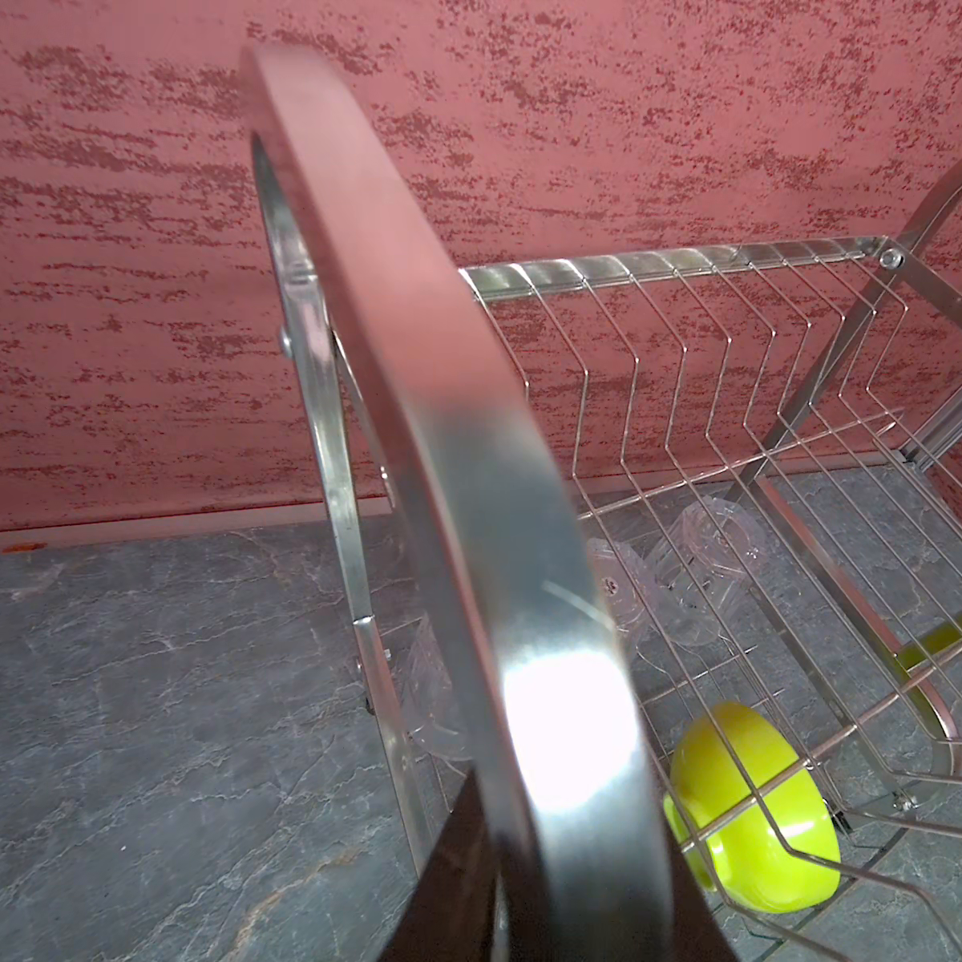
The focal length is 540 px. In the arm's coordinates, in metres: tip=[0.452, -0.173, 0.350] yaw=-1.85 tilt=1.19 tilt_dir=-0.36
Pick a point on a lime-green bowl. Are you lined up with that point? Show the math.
Lime-green bowl: at (772, 879)
Spot straight below the gripper: (434, 933)
Offset right in the image ≈ 0.175 m
Offset up in the image ≈ 0.016 m
Image right, in the arm's axes = (cos(yaw), sin(yaw)) = (cos(-1.85), sin(-1.85)) = (-0.276, -0.961)
Image up, in the arm's axes = (-sin(yaw), cos(yaw)) = (0.961, -0.276)
Move = offset right × image right + offset up × image up = 0.175 × (-0.276, -0.961) + 0.016 × (0.961, -0.276) = (-0.033, -0.173) m
Target = tip + move = (0.452, -0.173) + (-0.033, -0.173) = (0.419, -0.346) m
Distance to move = √((-0.033)² + (-0.173)²) = 0.176 m
Lined up (within 0.02 m)? 0.176 ≥ 0.02, so no
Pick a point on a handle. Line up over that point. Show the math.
Handle: at (339, 228)
Spot straight below the gripper: (434, 933)
Offset right in the image ≈ -0.040 m
Offset up in the image ≈ 0.037 m
Image right, in the arm's axes = (cos(yaw), sin(yaw)) = (cos(-1.85), sin(-1.85)) = (-0.276, -0.961)
Image up, in the arm's axes = (-sin(yaw), cos(yaw)) = (0.961, -0.276)
Move = offset right × image right + offset up × image up = -0.040 × (-0.276, -0.961) + 0.037 × (0.961, -0.276) = (0.047, 0.028) m
Target = tip + move = (0.452, -0.173) + (0.047, 0.028) = (0.499, -0.145) m
Distance to move = √(0.047² + 0.028²) = 0.055 m
Lined up before the move (within 0.02 m)? 0.055 ≥ 0.02, so no
